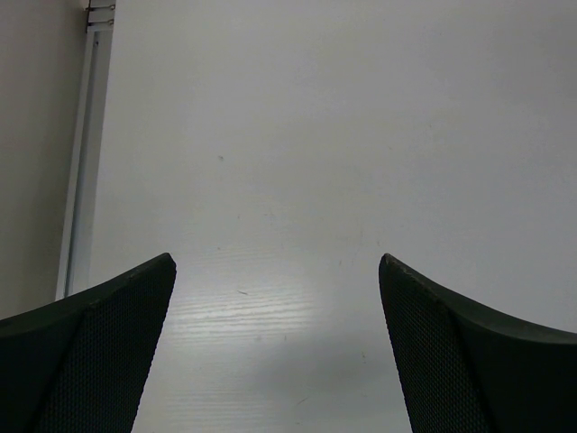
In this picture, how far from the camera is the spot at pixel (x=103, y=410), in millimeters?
92 mm from the camera.
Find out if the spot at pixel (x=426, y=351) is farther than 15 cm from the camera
no
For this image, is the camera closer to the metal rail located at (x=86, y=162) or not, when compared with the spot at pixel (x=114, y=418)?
no
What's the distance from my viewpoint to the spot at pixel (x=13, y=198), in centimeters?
It's 39.0 cm away.
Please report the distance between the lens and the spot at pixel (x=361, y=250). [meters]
It's 0.409 m away.
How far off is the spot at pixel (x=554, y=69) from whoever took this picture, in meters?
Roughly 0.490 m from the viewpoint.
